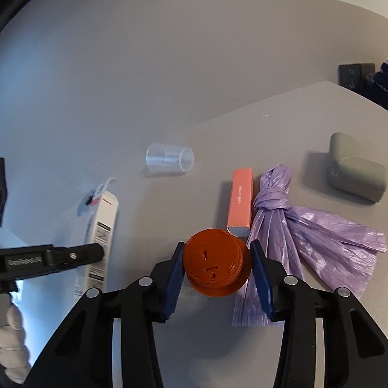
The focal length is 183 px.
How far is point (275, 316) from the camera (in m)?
0.063
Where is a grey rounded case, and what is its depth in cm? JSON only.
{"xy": [357, 173], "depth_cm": 12.5}
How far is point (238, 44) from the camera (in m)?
0.213
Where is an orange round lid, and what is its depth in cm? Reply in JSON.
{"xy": [216, 263], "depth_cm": 9.7}
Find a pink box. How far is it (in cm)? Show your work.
Location: (241, 201)
Endpoints: (229, 201), (251, 203)
Size in the image = √((251 − 229)² + (203 − 201)²) = 22 px
True size ≈ 2.0 cm
Distance = focal length × true size / size in the image = 183 × 2.0 / 22 = 16.6 cm
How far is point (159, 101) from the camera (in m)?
0.252
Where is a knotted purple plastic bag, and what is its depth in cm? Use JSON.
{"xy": [302, 226], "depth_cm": 13.1}
